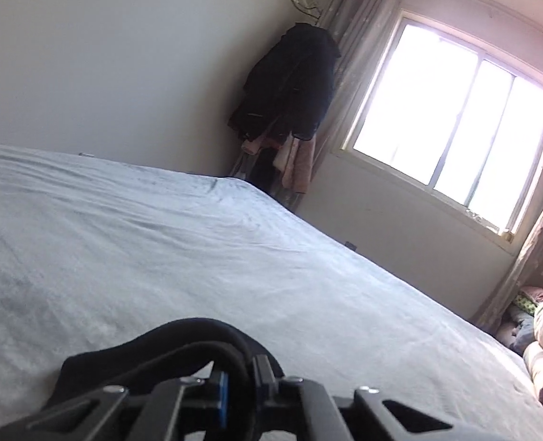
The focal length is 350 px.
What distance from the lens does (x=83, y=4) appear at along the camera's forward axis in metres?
1.178

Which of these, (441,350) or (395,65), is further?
(395,65)

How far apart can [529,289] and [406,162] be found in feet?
4.146

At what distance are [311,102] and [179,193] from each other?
1.540 meters

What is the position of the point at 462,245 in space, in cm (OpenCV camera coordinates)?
(132.1, 12.3, 220.2)

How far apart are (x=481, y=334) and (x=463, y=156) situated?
1.636 m

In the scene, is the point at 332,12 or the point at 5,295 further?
the point at 332,12

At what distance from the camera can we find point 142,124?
180.9 cm

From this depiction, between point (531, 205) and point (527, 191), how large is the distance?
150 mm

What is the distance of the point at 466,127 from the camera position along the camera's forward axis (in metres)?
2.336

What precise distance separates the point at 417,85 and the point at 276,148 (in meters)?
1.246

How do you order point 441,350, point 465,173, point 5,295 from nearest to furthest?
1. point 5,295
2. point 441,350
3. point 465,173

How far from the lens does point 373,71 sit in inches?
96.58

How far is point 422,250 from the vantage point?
231.6 centimetres

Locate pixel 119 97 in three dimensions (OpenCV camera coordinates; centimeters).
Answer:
(-73.6, -64.5, 159.8)

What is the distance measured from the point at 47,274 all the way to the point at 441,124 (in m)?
2.708

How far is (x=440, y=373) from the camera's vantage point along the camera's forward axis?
0.579 meters

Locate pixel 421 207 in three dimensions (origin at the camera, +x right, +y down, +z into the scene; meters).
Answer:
(1.050, -0.119, 2.340)

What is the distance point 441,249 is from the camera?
226.1 centimetres

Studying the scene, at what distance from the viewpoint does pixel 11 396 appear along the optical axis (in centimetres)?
16.6

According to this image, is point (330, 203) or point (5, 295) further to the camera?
point (330, 203)

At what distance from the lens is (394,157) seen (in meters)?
2.549

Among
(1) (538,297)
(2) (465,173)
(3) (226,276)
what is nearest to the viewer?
(3) (226,276)
